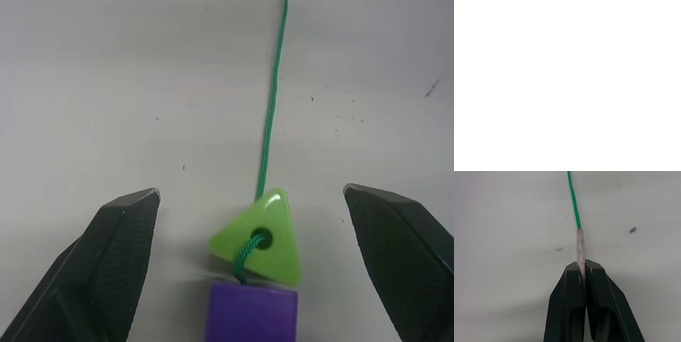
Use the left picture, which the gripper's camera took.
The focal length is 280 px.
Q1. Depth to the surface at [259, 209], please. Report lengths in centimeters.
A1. 10.3 cm.

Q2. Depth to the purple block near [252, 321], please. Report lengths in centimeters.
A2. 8.5 cm.

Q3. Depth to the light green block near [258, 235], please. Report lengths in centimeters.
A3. 9.9 cm.

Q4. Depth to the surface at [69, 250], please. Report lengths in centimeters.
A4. 6.6 cm.

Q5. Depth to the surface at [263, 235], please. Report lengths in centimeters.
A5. 10.0 cm.

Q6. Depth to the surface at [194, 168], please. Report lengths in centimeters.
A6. 13.6 cm.

